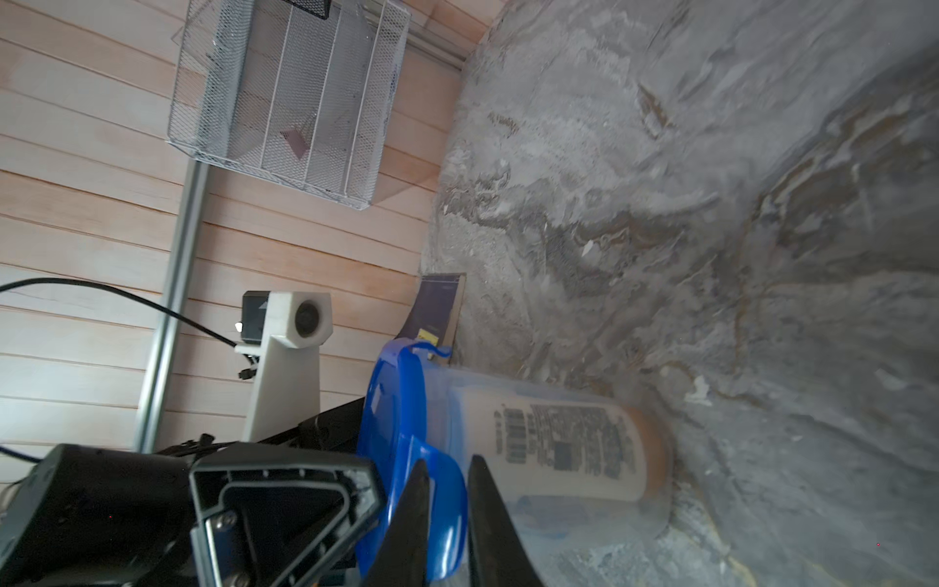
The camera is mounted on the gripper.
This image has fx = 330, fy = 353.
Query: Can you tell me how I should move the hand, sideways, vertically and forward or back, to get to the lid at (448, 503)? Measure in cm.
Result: left 0.1cm / down 0.9cm / back 0.2cm
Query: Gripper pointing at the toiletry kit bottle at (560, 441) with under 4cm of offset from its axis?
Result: no
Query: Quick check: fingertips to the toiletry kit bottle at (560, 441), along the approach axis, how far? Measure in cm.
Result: 3.4cm
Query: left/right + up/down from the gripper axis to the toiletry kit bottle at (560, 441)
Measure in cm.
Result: right 4.5cm / down 2.6cm
